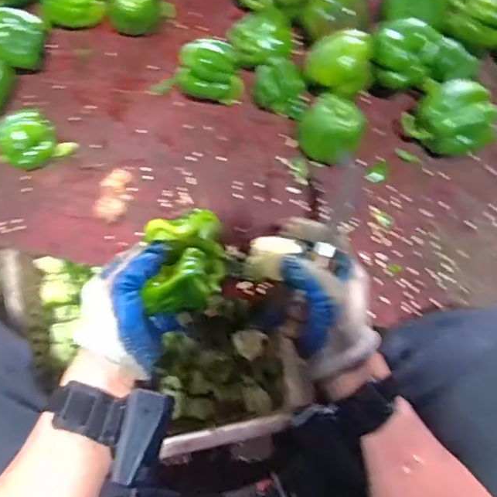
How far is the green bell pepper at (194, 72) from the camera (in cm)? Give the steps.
Endpoints: (154, 86), (244, 86)
Actual size: about 11.4 cm
Size in pixels = 244 - 154 = 90 px
Focal length: about 490 px
Distance from the camera = focal length * actual size / size in pixels = 490 * 11.4 / 90 = 62.1 cm
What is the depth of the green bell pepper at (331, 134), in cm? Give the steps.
Endpoints: (329, 93), (329, 166)
Actual size: about 8.8 cm
Size in pixels = 166 - 93 = 73 px
Distance from the camera = focal length * actual size / size in pixels = 490 * 8.8 / 73 = 59.1 cm
